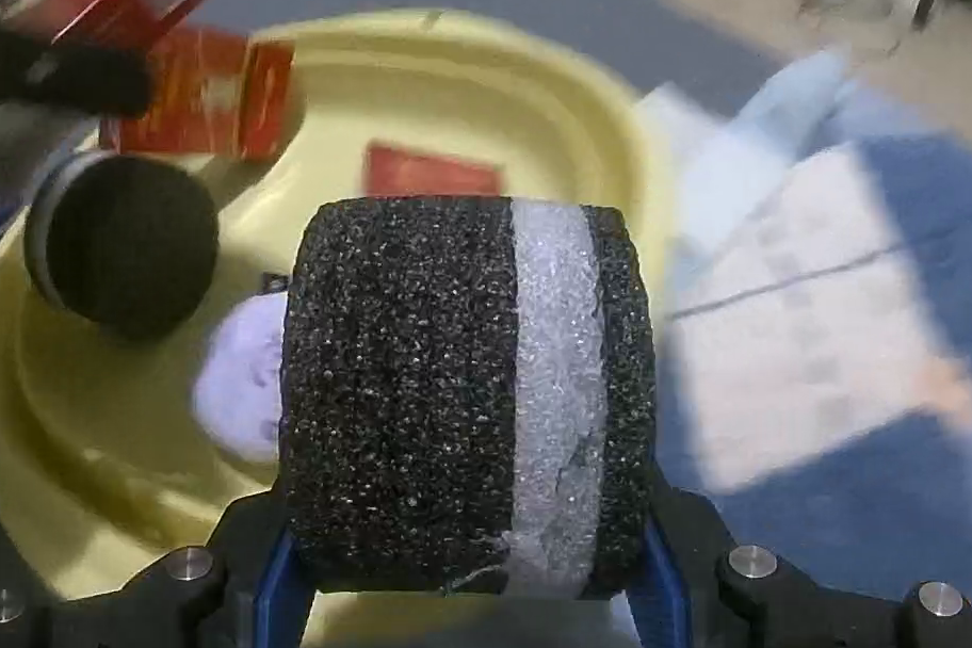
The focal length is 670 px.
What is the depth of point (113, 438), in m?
0.229
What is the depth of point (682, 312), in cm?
28.2
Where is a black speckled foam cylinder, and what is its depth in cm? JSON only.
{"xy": [420, 471], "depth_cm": 8.7}
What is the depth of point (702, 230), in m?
0.305
